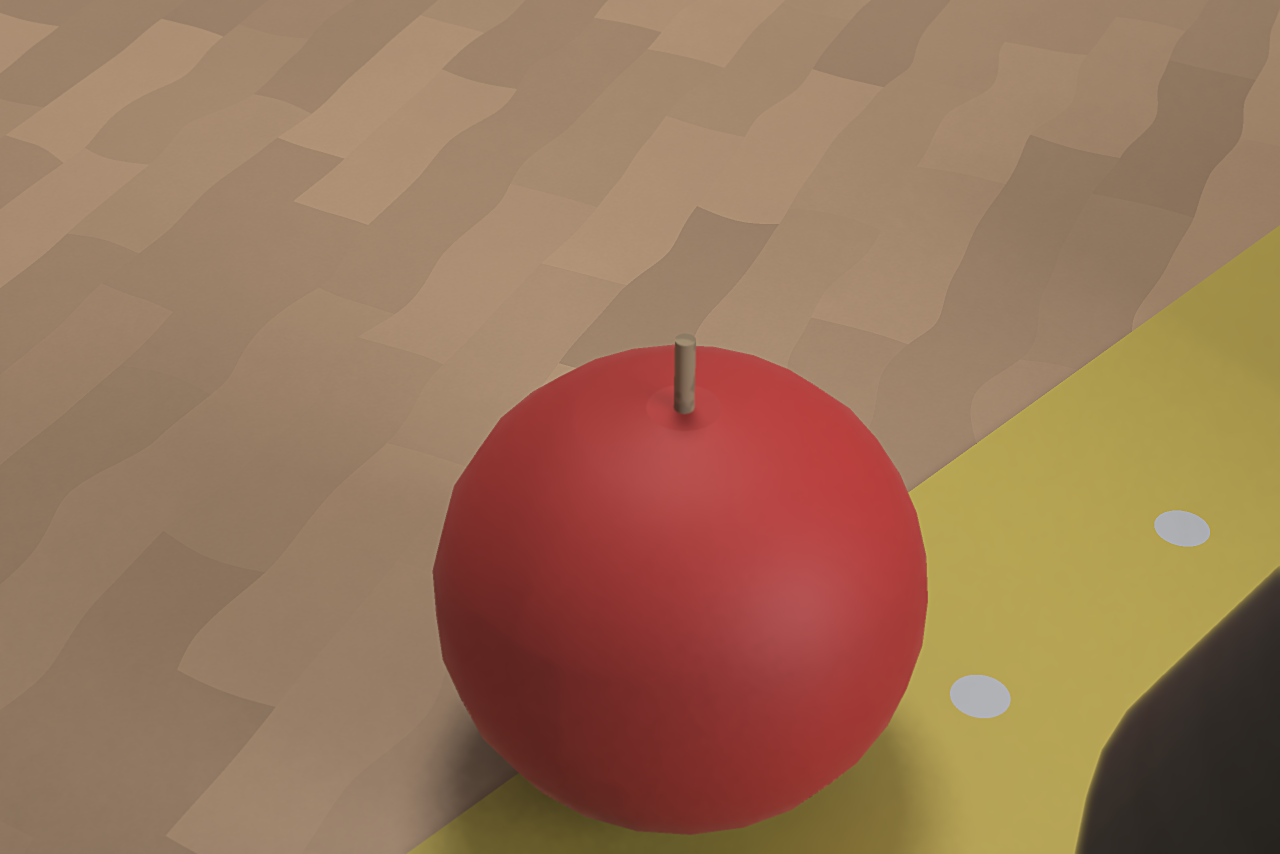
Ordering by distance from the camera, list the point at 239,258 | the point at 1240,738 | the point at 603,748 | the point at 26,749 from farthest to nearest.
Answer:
the point at 239,258 → the point at 26,749 → the point at 603,748 → the point at 1240,738

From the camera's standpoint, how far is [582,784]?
251mm

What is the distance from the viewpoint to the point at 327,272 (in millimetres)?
379

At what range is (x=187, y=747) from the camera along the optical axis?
0.287 m

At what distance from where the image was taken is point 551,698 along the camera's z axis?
0.244 metres

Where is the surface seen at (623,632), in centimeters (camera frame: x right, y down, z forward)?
(-0.2, 2.4, 23.9)

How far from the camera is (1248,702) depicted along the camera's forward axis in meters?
0.124

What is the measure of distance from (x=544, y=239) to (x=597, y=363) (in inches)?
4.94

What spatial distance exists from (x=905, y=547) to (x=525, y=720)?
0.051 m

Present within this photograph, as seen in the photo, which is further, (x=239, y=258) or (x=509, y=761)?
(x=239, y=258)

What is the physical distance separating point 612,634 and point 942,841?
0.064m

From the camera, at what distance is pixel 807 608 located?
0.241 m

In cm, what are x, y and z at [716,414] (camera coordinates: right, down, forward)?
(0.9, -0.2, 25.0)

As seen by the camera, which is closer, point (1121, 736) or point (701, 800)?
point (1121, 736)

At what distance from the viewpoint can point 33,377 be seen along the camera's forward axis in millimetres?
354

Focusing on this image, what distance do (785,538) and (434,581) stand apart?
0.049 meters

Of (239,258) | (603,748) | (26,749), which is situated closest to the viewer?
(603,748)

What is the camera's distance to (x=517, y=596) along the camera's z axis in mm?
245

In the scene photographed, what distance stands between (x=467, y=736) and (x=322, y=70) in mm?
195

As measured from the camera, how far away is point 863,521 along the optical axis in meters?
0.249

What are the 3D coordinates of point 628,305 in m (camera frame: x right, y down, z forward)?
(-0.002, -0.022, 0.371)
